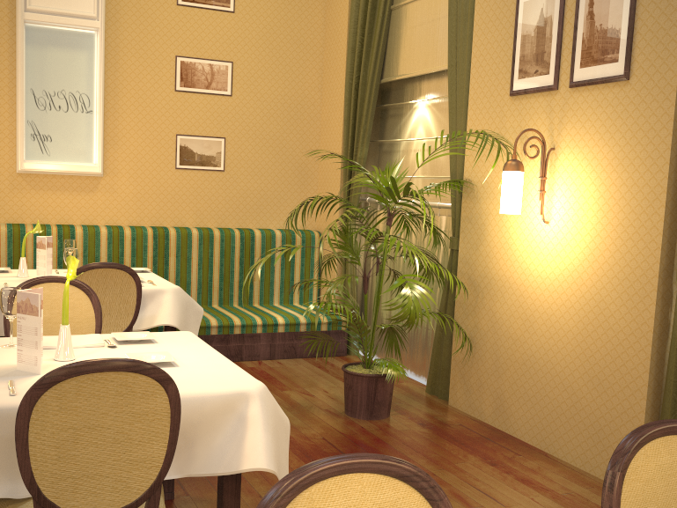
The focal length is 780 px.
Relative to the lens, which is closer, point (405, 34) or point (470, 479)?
point (470, 479)

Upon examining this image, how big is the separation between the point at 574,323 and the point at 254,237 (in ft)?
11.0

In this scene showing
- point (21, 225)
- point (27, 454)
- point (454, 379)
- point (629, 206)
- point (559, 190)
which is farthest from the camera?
point (21, 225)

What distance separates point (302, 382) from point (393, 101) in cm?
244

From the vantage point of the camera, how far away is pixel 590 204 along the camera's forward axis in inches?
162

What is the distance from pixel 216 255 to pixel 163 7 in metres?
2.11

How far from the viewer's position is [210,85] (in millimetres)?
6743

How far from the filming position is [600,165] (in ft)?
13.3

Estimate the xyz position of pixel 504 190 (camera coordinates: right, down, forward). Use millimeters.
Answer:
(890, -340, 4246)

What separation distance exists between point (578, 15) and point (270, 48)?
11.1 ft

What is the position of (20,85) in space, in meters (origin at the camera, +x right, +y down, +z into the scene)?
(-2.46, -1.30, 6.02)

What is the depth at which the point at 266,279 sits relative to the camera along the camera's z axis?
6939mm

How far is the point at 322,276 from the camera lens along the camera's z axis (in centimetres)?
716

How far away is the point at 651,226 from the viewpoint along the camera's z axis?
12.3ft

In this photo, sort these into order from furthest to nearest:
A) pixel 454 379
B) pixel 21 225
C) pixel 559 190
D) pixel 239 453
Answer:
pixel 21 225, pixel 454 379, pixel 559 190, pixel 239 453

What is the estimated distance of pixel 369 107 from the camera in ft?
21.2

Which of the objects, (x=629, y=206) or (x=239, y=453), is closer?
(x=239, y=453)

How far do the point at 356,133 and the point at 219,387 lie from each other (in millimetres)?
4281

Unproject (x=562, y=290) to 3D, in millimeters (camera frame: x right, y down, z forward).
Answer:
(1219, 198, 4295)

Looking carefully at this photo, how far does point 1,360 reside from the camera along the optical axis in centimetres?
276

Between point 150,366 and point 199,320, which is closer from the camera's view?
point 150,366

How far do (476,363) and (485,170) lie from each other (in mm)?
1222

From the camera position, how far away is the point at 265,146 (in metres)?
7.01
